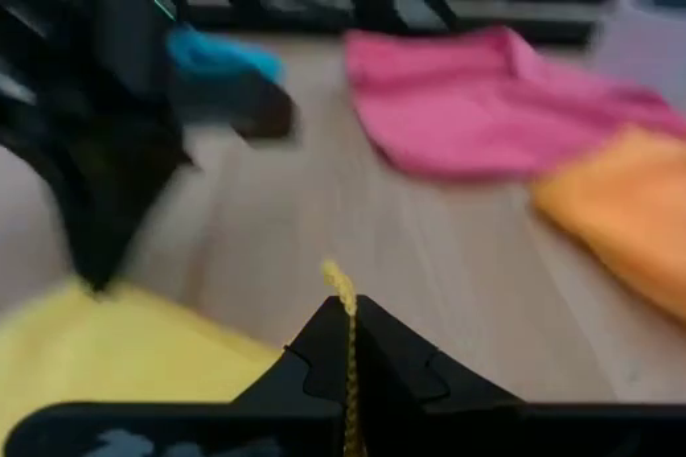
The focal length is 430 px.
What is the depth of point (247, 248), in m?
0.237
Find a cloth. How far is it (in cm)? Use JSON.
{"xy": [636, 198], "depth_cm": 24.1}
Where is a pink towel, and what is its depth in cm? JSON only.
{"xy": [475, 110], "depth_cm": 35.7}
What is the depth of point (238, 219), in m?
0.255
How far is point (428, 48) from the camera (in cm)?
44.0
